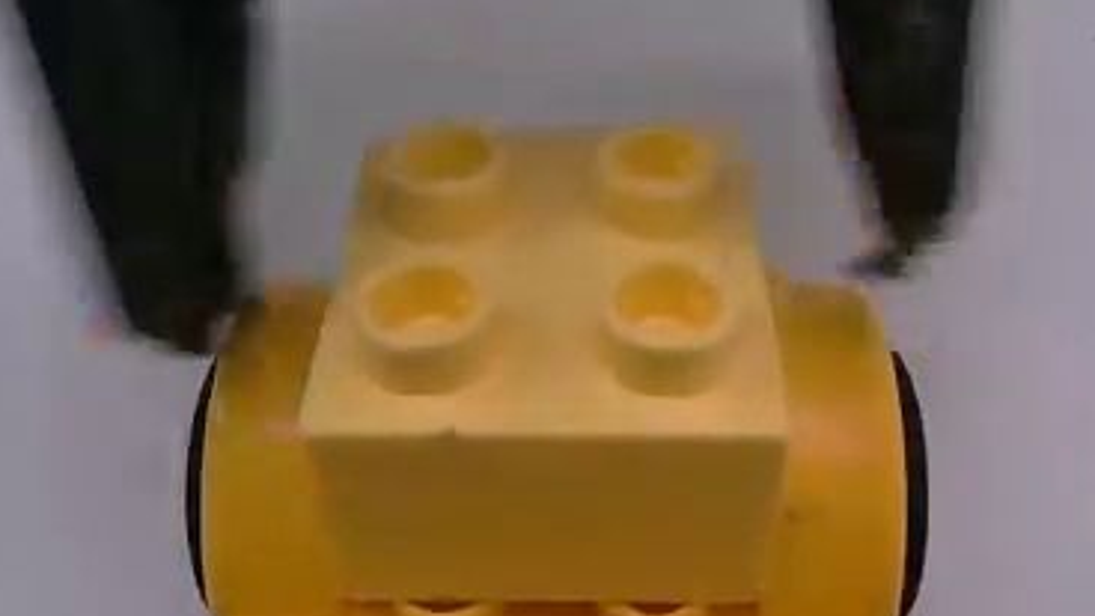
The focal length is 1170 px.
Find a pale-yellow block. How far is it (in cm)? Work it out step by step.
Position in the image: (546, 409)
Edge pixels: (313, 366), (781, 366)
Apparent size = 781 - 313 = 468 px
True size ≈ 3.2 cm
Distance = focal length · true size / apparent size = 1170 · 3.2 / 468 = 8.0 cm
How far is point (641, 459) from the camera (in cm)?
7.8
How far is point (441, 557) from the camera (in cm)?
8.5
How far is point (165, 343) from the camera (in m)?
0.086
